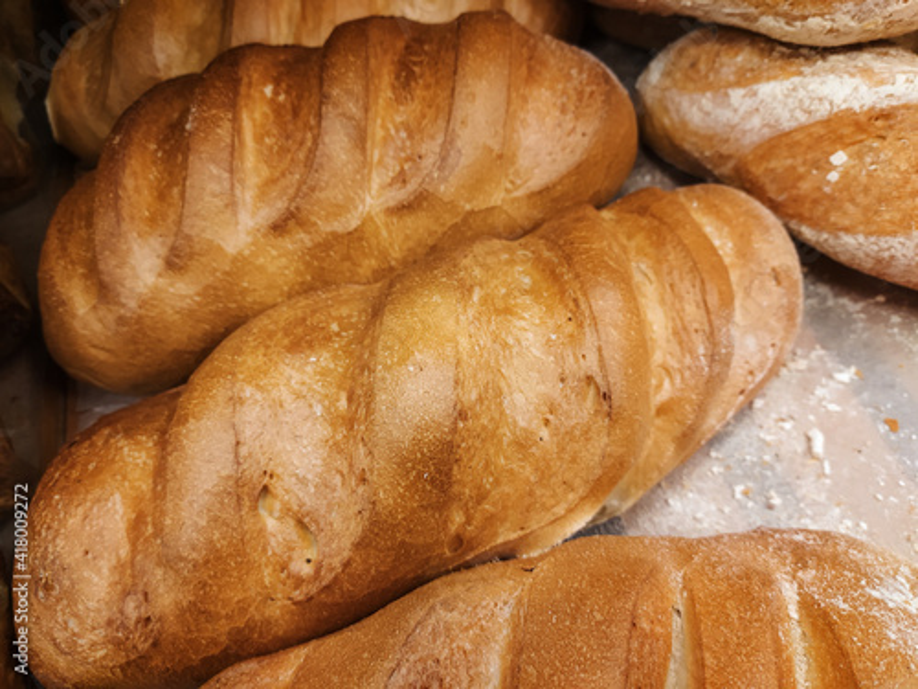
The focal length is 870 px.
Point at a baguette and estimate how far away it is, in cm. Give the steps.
Position in the image: (314, 184)
Opposite edges: (39, 289), (606, 74)
Apparent span = √((606 - 39)² + (289 - 74)²) = 606 px
True span ≈ 25.0 cm
Distance = focal length × true span / apparent span = 870 × 25.0 / 606 = 35.9 cm
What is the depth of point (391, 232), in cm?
36.5
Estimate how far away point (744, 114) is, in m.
0.382
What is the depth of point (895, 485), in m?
0.349
